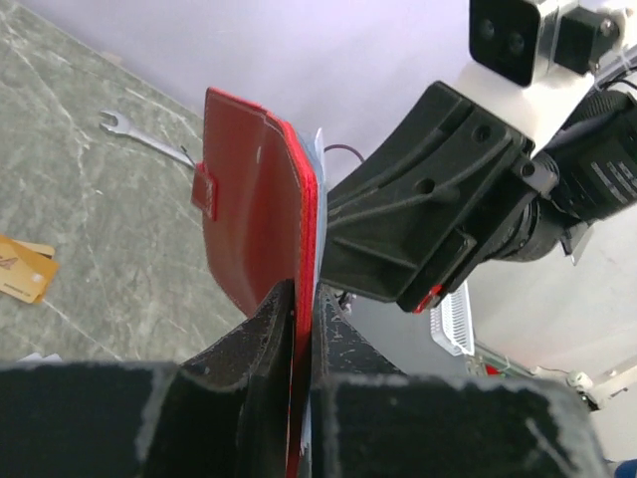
point <147, 69> z distance from camera ... 75.6 cm
point <529, 306> z distance from camera ... 181.2 cm
point <465, 357> z distance from camera ... 95.0 cm
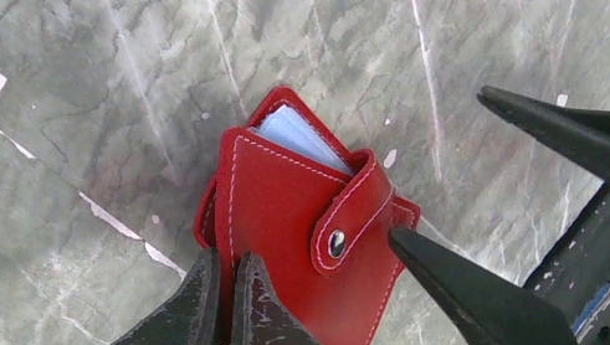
point <353, 259> z distance from camera ... 19.2 cm
point <72, 63> z distance from camera ... 14.2 cm
point <343, 101> z distance from camera ... 19.6 cm
